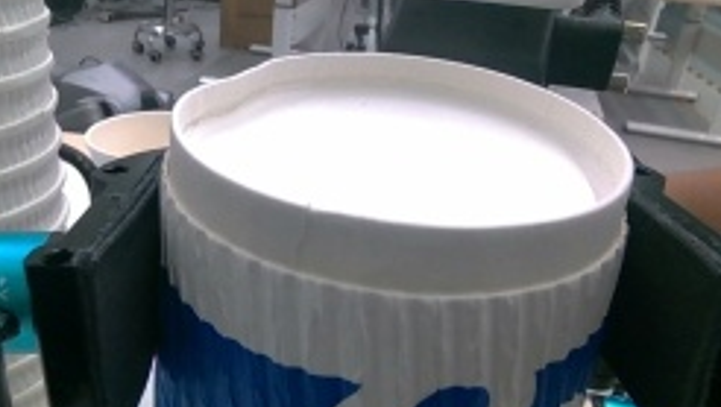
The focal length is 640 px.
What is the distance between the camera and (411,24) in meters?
0.160

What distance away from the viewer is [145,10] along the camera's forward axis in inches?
142.28

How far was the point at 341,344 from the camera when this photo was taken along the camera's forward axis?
6.5 cm

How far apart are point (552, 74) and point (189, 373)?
0.125 meters

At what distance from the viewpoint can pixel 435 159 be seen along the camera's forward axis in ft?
0.286

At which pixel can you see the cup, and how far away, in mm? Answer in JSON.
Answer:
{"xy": [394, 276], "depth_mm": 63}

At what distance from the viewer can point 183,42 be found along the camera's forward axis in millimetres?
3225

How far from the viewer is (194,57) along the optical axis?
124.27 inches

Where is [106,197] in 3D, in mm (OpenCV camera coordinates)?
(-36, -1, 86)

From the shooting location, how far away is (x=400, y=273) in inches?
2.47

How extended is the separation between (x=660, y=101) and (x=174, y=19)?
2.661 meters

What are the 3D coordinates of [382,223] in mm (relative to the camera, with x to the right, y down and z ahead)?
(2, 2, 61)

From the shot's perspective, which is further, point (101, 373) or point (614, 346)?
point (614, 346)

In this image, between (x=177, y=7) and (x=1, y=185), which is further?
(x=177, y=7)

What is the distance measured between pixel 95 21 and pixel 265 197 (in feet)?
13.073

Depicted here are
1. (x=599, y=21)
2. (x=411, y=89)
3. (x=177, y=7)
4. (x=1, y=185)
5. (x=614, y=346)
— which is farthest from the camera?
(x=177, y=7)

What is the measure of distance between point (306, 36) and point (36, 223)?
308.9 cm

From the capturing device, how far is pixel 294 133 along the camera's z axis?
90 millimetres
